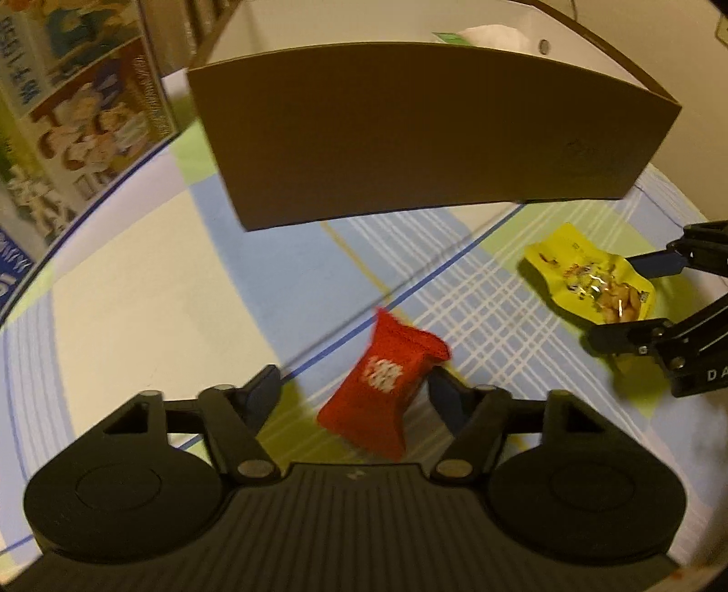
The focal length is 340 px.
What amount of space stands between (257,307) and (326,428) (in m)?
0.078

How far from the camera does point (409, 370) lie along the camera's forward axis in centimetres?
14.6

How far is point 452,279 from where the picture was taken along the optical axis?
0.195 meters

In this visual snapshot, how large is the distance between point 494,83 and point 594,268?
0.133 m

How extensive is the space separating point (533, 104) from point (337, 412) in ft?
0.625

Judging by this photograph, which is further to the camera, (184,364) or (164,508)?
(184,364)

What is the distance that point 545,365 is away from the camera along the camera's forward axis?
16.6 cm

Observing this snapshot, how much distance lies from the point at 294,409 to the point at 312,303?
60 millimetres

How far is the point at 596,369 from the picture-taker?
0.529ft

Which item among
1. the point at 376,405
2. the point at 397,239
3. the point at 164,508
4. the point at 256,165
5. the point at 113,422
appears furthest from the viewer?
the point at 397,239

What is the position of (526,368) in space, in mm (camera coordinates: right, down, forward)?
(94, 44, 166)

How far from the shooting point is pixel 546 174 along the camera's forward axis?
20.0 centimetres

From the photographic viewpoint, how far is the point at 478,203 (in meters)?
0.223

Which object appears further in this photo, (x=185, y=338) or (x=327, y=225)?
(x=327, y=225)

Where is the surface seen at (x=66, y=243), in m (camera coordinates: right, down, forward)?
(-0.255, -0.040, 0.216)

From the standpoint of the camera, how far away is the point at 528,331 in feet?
0.582

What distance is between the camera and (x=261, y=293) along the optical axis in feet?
0.627

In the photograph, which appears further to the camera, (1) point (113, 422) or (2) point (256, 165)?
(2) point (256, 165)

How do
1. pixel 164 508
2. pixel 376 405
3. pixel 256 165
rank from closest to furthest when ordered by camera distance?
pixel 164 508
pixel 376 405
pixel 256 165

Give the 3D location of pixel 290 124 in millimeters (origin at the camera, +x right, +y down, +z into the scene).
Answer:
(-31, -80, 149)

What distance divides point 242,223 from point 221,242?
0.020 m

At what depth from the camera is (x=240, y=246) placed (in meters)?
0.208

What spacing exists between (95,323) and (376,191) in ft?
0.683
